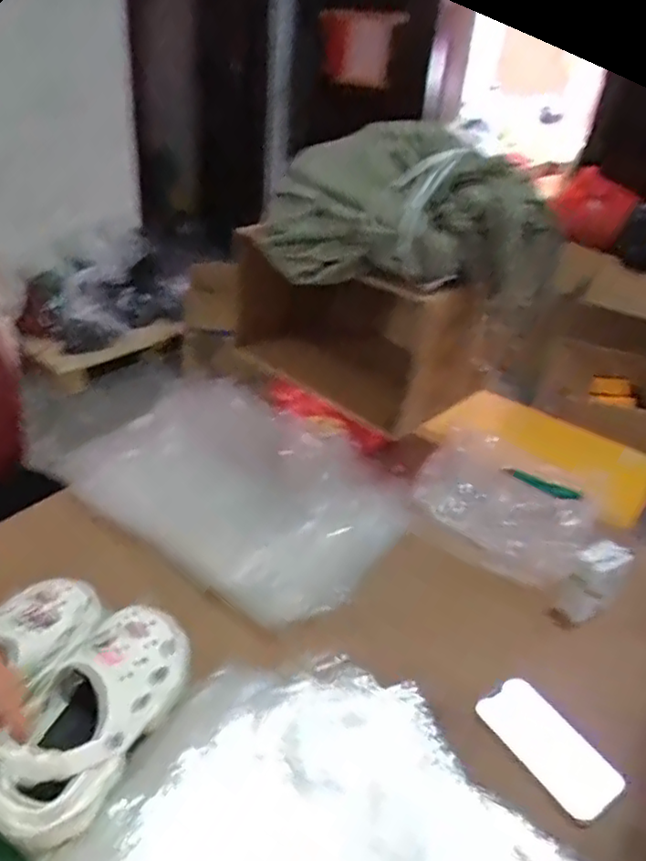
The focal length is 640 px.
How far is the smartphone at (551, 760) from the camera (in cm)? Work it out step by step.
Edges: (492, 693), (608, 808)
Physical size across the view: about 19.2 cm
Size in the image = sqrt((608 - 492)^2 + (808 - 693)^2) = 163 px
Depth = focal length * physical size / size in the image = 640 * 19.2 / 163 = 75.4 cm
